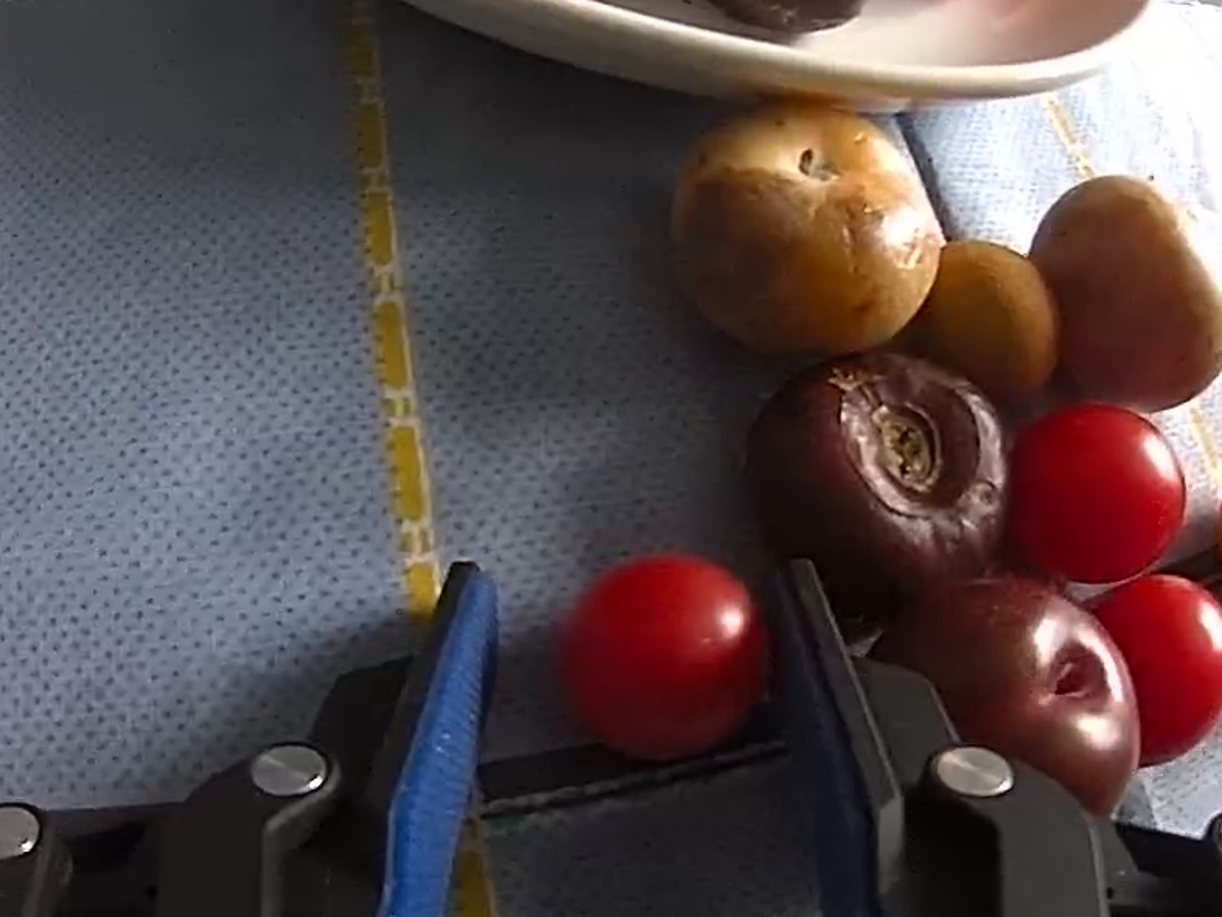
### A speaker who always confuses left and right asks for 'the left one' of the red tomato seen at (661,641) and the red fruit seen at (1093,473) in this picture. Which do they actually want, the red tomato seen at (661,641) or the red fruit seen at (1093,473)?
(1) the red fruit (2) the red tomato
1

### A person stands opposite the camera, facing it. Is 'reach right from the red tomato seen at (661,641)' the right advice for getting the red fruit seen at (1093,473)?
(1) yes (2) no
2

